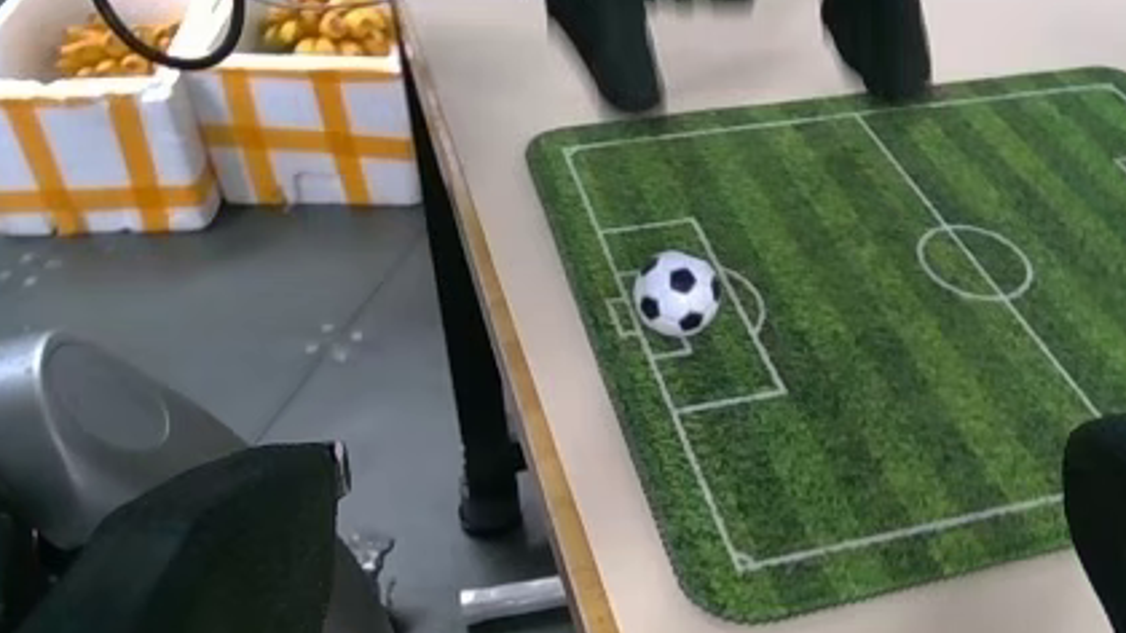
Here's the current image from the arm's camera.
The soccer ball at pixel column 674, row 296 lies at roughly 26.5 centimeters from the camera.
Width-wise, the soccer ball at pixel column 674, row 296 comes in at 2.2 centimeters.
